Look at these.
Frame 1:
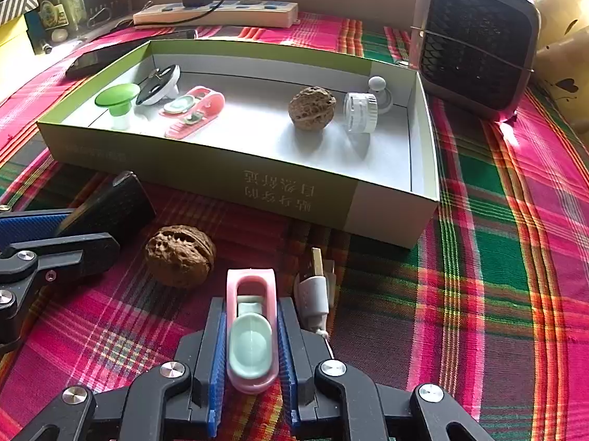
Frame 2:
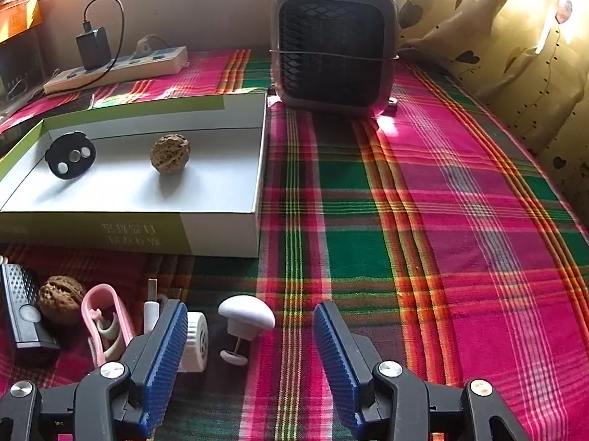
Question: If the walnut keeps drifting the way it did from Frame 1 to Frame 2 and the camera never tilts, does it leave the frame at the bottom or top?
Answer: Top.

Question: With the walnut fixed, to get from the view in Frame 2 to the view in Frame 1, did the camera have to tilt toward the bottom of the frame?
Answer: No.

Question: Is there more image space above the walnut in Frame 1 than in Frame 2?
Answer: Yes.

